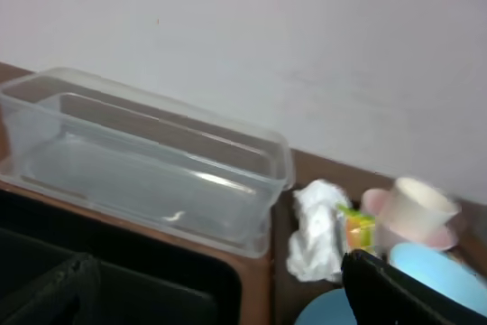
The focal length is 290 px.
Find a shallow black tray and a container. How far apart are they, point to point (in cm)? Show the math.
Shallow black tray: at (3, 237), depth: about 27.2 cm
Container: at (133, 154), depth: about 30.0 cm
Offset across the image: about 13.9 cm
Depth offset = 30.0 - 27.2 = 2.8 cm
Total distance = sqrt(offset across the image^2 + depth offset^2) = sqrt(13.9^2 + 2.8^2) = 14.2 cm
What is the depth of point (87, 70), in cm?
60.8
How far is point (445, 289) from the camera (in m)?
0.346
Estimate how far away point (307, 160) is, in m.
0.604
